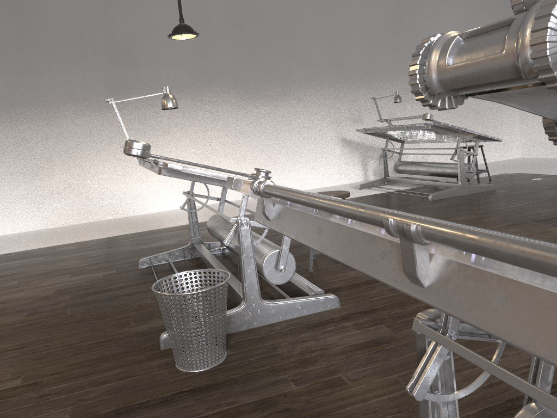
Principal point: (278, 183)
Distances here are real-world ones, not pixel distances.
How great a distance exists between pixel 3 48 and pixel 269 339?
19.8ft

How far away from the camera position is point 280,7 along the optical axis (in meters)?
7.69

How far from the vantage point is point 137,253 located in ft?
15.0

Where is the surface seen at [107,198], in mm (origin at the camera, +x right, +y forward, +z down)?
(-2488, 7006, 220)

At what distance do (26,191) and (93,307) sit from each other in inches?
168

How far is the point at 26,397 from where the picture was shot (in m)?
2.04

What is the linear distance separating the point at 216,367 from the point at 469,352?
4.93 feet

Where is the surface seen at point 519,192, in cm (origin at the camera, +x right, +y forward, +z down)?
(284, 567, 10)

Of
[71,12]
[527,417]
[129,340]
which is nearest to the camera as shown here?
[527,417]

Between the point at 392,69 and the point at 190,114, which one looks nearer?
the point at 190,114

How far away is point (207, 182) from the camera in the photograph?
2447 millimetres

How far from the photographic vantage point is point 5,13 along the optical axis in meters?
6.42

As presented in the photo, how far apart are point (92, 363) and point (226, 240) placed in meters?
0.85

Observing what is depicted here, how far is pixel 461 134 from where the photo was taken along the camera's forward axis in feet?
19.3

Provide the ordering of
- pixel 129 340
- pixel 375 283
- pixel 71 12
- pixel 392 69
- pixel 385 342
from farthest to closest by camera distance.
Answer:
pixel 392 69 → pixel 71 12 → pixel 375 283 → pixel 129 340 → pixel 385 342

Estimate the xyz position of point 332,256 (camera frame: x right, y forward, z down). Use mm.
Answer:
(59, 533, 80)

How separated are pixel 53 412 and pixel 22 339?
967 mm

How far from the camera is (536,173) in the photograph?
7.10 metres

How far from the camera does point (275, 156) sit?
782 cm

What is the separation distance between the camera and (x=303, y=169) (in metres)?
8.00

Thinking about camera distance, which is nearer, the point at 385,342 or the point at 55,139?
the point at 385,342

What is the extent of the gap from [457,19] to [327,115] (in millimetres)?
3161

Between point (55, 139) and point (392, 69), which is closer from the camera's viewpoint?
point (55, 139)
